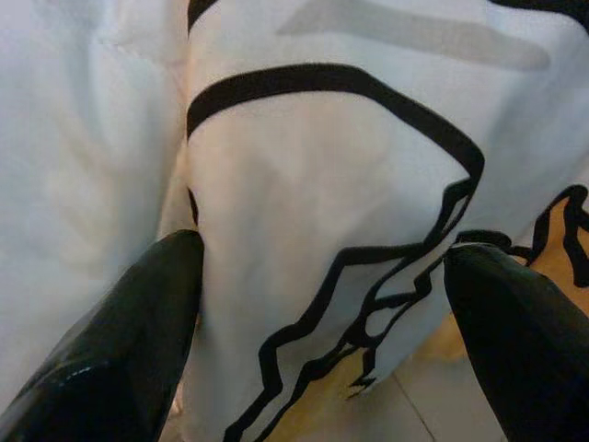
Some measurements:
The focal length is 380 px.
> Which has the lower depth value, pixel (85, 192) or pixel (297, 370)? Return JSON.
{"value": "pixel (85, 192)"}
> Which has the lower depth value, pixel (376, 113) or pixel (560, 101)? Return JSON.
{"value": "pixel (376, 113)"}
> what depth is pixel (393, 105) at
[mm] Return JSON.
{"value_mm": 80}
